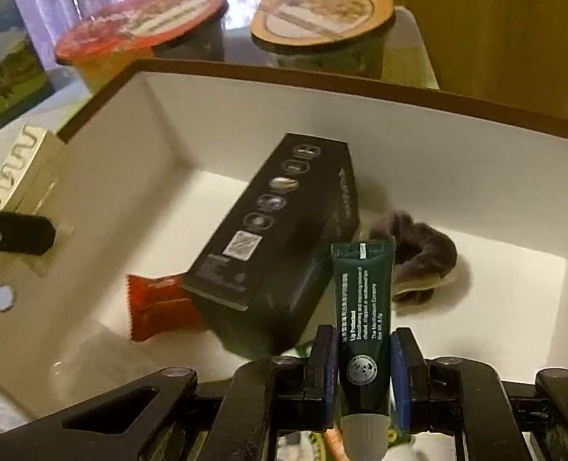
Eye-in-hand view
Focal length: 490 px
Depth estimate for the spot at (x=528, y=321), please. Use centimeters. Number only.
27.4
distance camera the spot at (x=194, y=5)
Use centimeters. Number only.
46.4
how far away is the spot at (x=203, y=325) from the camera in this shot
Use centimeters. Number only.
32.2
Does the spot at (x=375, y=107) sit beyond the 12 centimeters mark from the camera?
yep
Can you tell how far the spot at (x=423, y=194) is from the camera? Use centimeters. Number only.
31.7
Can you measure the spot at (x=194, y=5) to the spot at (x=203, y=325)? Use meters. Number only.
0.326
